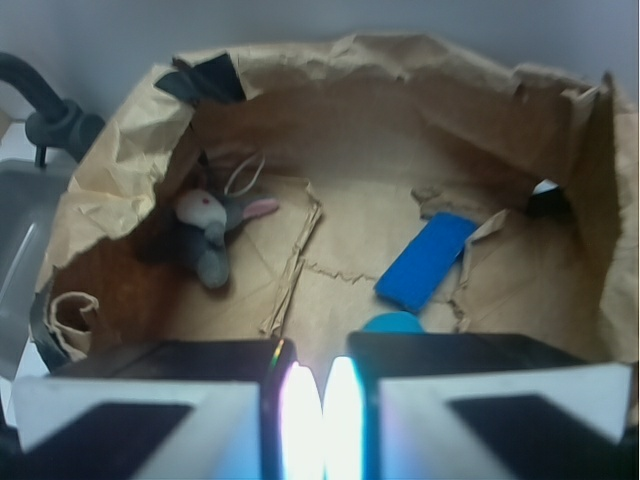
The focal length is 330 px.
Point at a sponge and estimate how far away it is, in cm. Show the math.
Position in the image: (425, 261)
Edges: (394, 304), (457, 216)
Span in the image = sqrt((457 - 394)^2 + (304 - 216)^2) = 108 px
True span: about 6.7 cm
Distance = focal length * true span / span in the image = 330 * 6.7 / 108 = 20.5 cm
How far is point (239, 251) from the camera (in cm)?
22.4
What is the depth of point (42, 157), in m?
0.287
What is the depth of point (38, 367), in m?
0.204
